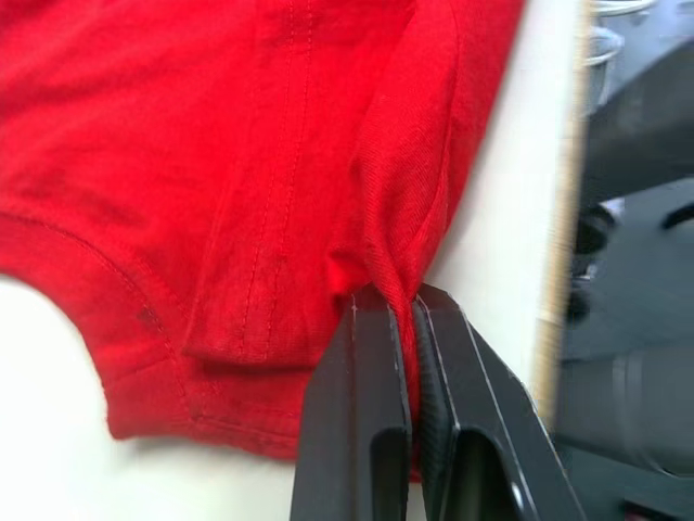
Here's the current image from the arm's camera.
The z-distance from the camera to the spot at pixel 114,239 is 12 cm.
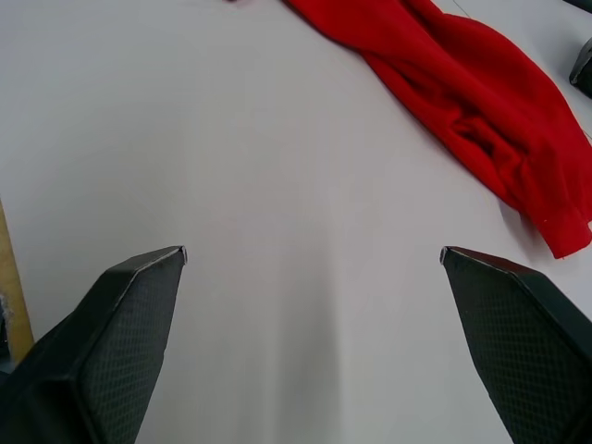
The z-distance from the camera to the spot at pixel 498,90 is 28 cm.
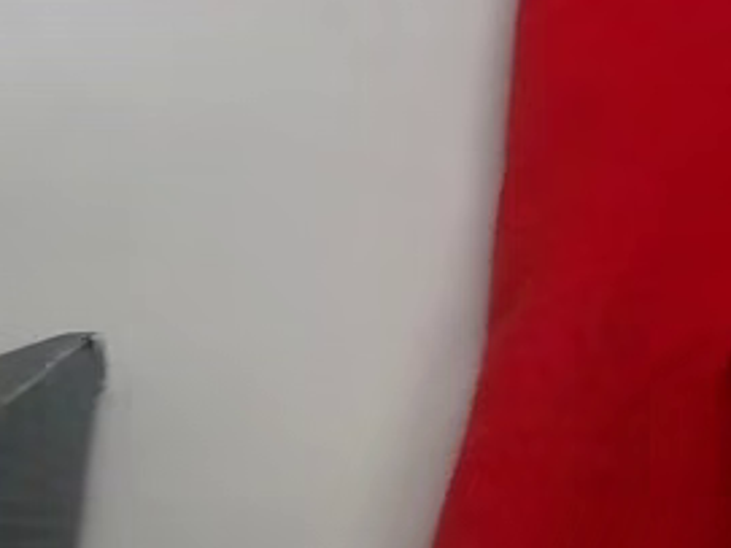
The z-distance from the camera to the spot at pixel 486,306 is 11 cm.
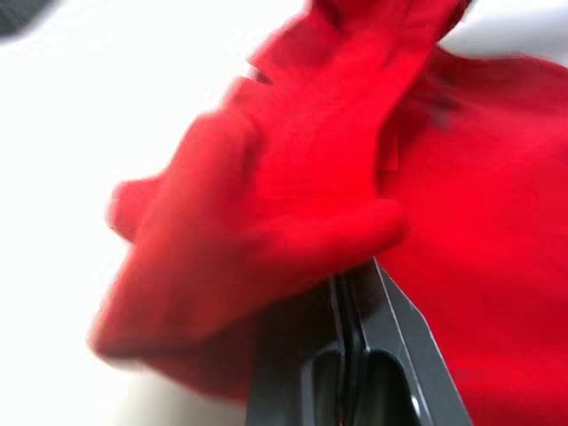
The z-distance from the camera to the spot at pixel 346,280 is 7 cm.
